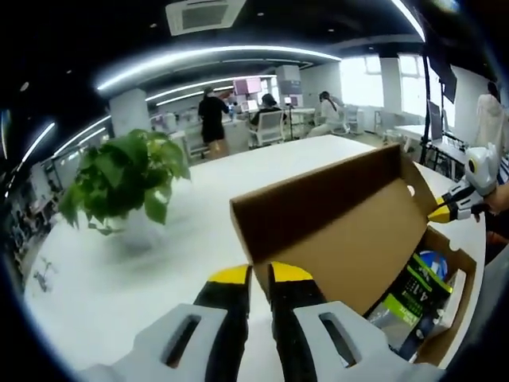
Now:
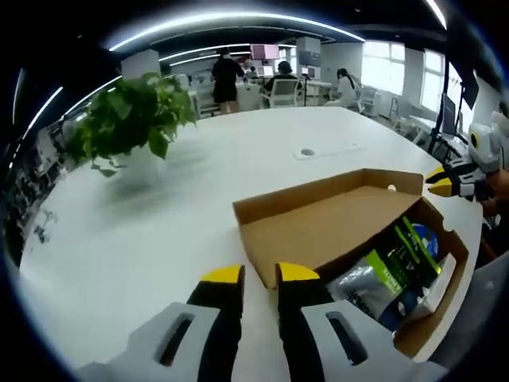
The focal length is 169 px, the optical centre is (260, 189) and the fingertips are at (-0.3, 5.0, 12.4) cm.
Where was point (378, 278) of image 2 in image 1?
[396, 316]
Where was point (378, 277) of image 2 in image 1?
[396, 315]
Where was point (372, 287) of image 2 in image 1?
[391, 325]
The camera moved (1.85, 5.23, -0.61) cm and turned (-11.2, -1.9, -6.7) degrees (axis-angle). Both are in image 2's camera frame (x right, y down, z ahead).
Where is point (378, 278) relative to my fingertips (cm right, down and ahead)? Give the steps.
Match in image 1: (396, 316)
Lens distortion: too large to triangulate
Estimated depth ≈ 14.5 cm
Right of the camera ≈ 14.2 cm
Down from the camera ≈ 10.8 cm
From the fingertips = (right, down, depth) − fingertips = (14.2, 10.8, 14.5) − (-0.3, 5.0, 12.4) = (14.5, 5.8, 2.1) cm
Between the fingers? no
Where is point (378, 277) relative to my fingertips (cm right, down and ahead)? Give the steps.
Match in image 1: (396, 315)
Lens distortion: too large to triangulate
Estimated depth ≈ 14.5 cm
Right of the camera ≈ 14.3 cm
Down from the camera ≈ 10.6 cm
From the fingertips = (right, down, depth) − fingertips = (14.3, 10.6, 14.5) − (-0.3, 5.0, 12.4) = (14.6, 5.6, 2.1) cm
Between the fingers? no
